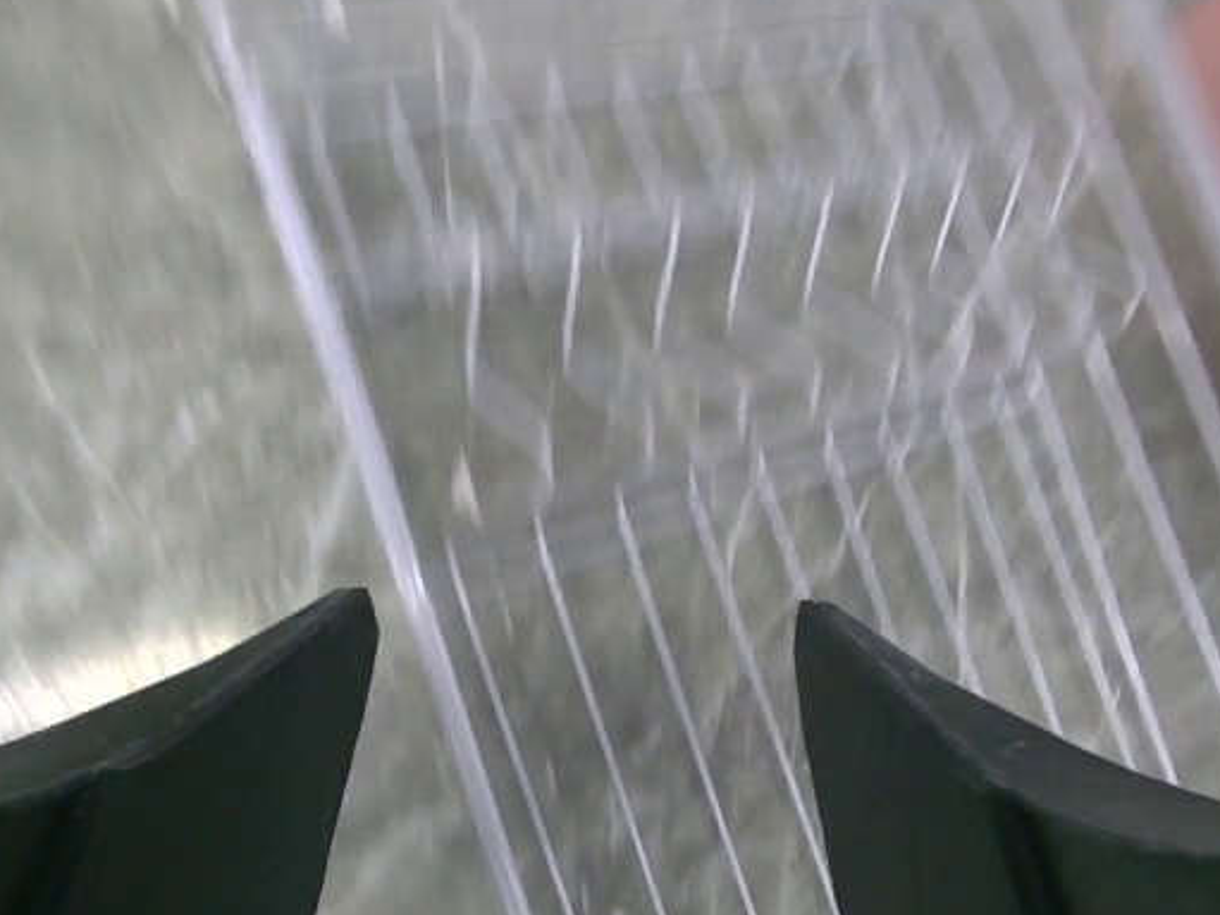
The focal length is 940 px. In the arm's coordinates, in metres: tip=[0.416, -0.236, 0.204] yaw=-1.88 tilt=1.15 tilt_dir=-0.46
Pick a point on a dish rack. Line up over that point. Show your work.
Dish rack: pixel (753, 268)
Where the gripper would land: (434, 682)
Offset right in the image ≈ 0.121 m
Offset up in the image ≈ 0.174 m
Image right, in the arm's axes = (cos(yaw), sin(yaw)) = (cos(-1.88), sin(-1.88)) = (-0.304, -0.953)
Image up, in the arm's axes = (-sin(yaw), cos(yaw)) = (0.953, -0.304)
Move = offset right × image right + offset up × image up = 0.121 × (-0.304, -0.953) + 0.174 × (0.953, -0.304) = (0.129, -0.168) m
New position = tip + move = (0.416, -0.236) + (0.129, -0.168) = (0.545, -0.404) m
Distance to move = √(0.129² + (-0.168)²) = 0.212 m
Lined up before moving (within 0.02 m)? 0.212 ≥ 0.02, so no
